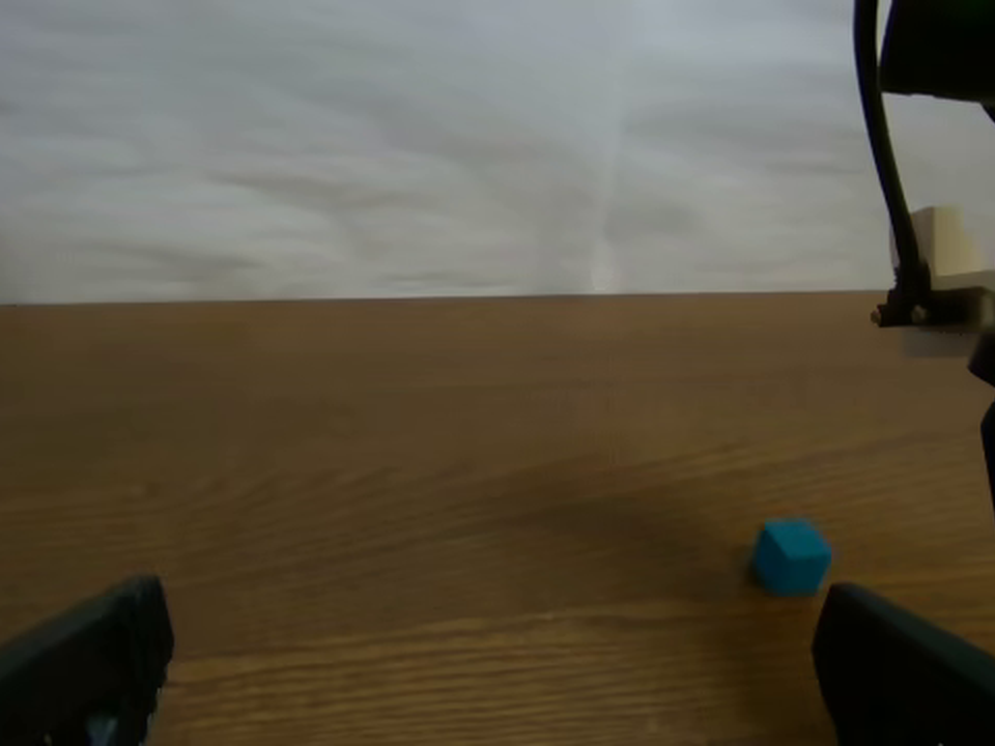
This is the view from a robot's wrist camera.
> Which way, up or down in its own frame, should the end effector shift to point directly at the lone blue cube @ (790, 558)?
down
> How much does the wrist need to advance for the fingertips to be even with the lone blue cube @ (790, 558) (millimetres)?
194 mm
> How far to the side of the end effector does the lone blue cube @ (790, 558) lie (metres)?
right by 0.139 m
